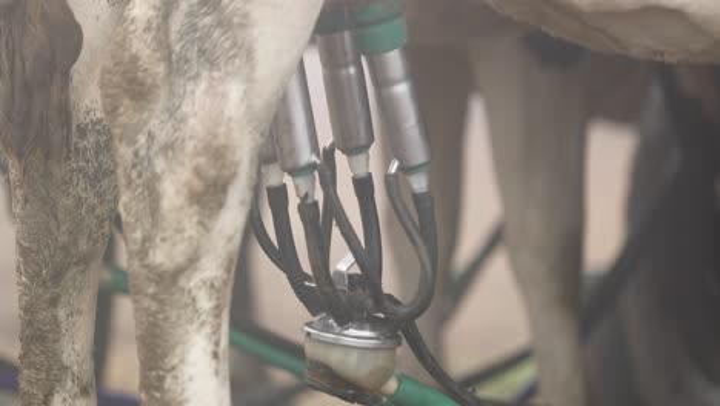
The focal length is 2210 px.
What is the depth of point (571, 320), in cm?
363.6
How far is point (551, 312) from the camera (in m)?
3.637
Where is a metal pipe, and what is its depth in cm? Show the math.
Pixel: (346, 93)
Edges: (334, 33), (357, 154)
Size in pixels = sqrt((357 - 334)^2 + (154 - 33)^2) = 123 px
Physical size: about 14.5 cm
Depth = focal length * physical size / size in pixels = 2210 * 14.5 / 123 = 260.5 cm
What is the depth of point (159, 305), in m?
2.398
